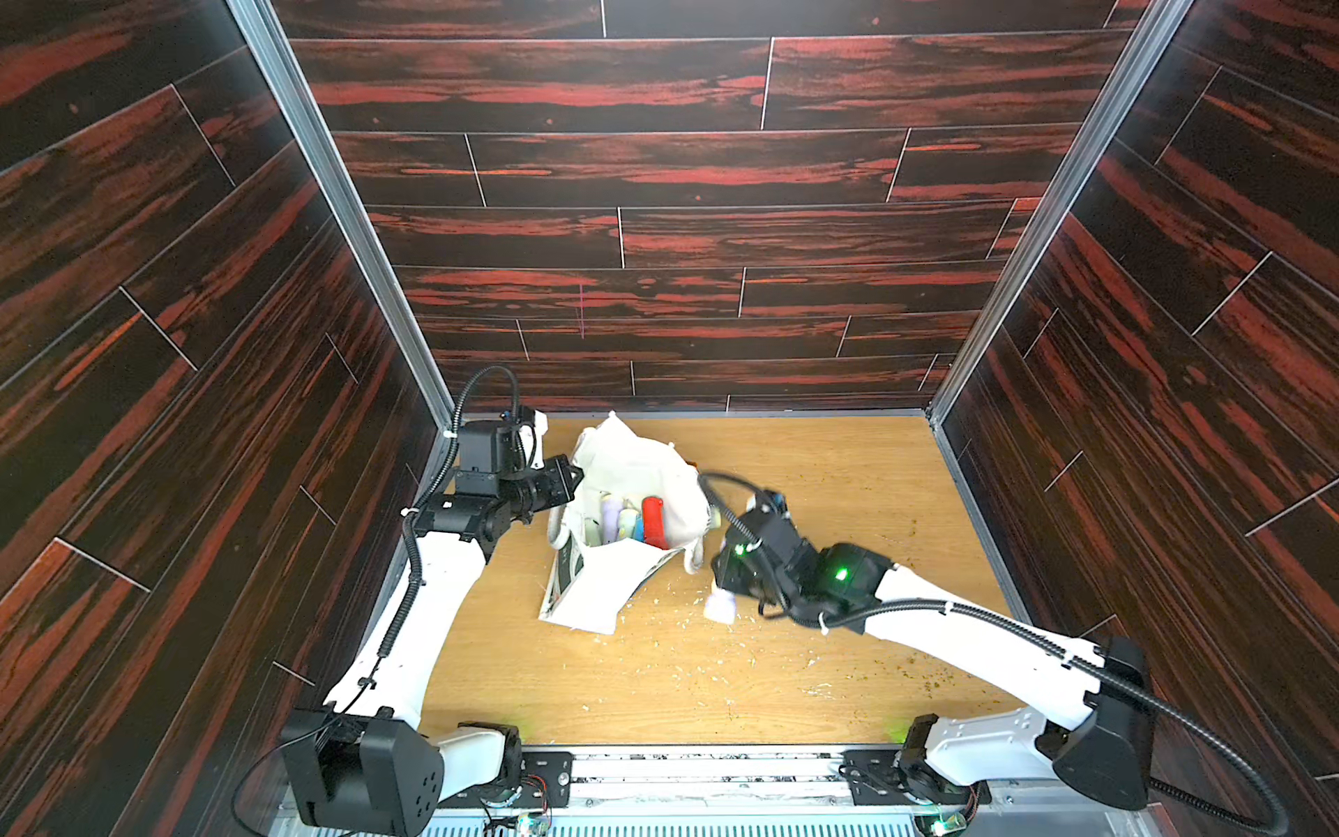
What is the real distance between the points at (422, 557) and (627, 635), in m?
0.474
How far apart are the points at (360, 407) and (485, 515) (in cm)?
54.7
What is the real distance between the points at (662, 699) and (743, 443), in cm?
57.1
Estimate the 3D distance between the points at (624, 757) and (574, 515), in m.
0.381
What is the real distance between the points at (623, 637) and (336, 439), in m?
0.589
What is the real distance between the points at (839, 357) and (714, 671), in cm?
70.1
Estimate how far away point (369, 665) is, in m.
0.425
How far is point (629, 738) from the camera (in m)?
0.791
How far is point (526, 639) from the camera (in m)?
0.886
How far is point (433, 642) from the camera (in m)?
0.464
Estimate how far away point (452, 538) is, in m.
0.518
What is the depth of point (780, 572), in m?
0.548
